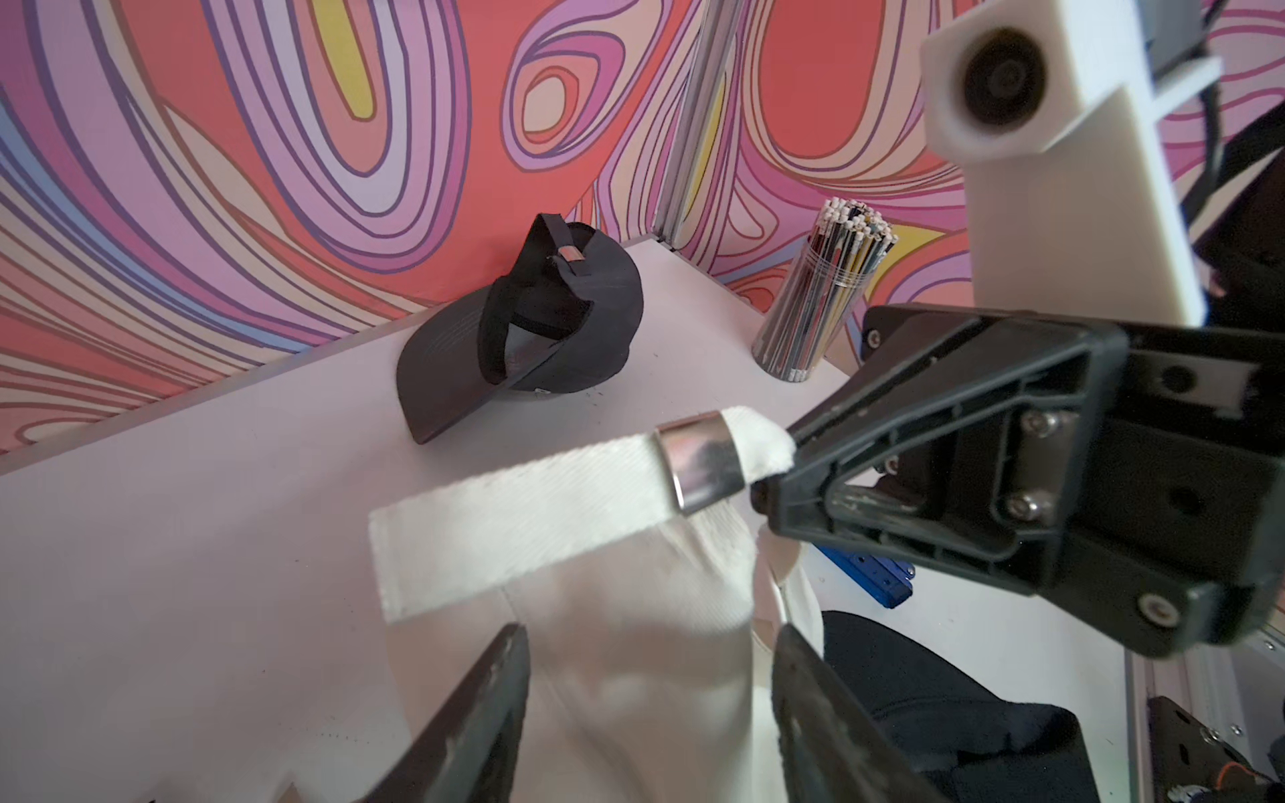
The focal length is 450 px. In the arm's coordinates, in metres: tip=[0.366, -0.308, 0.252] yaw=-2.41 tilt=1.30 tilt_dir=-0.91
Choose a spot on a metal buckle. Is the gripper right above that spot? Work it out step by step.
Metal buckle: pixel (699, 460)
Spot straight below the gripper: below the picture
Offset right in the picture ~ 0.005 m
Offset up in the picture ~ 0.026 m
Picture right, in the arm's axes = (cos(yaw), sin(yaw)) = (cos(-2.41), sin(-2.41)) = (-0.744, -0.668)
Picture up, in the arm's axes = (-sin(yaw), cos(yaw)) = (0.668, -0.744)
Move = offset right * picture right + offset up * picture up = 0.005 * (-0.744, -0.668) + 0.026 * (0.668, -0.744) = (0.014, -0.023) m
Goal = tip + move = (0.366, -0.308) + (0.014, -0.023) = (0.380, -0.331) m
Distance to move = sqrt(0.014**2 + (-0.023)**2) = 0.027 m
Lined up (within 0.02 m)? 0.027 >= 0.02, so no
